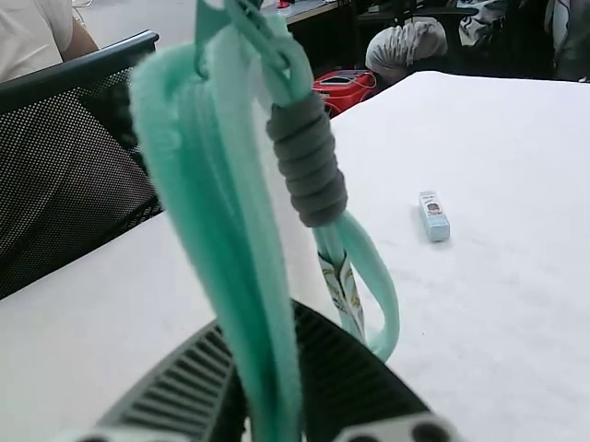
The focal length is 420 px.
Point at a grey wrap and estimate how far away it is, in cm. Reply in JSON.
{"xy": [298, 128], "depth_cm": 10.4}
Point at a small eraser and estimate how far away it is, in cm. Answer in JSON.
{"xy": [437, 225], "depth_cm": 30.7}
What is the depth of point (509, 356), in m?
0.229
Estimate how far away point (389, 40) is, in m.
1.365
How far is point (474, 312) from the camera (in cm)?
25.7
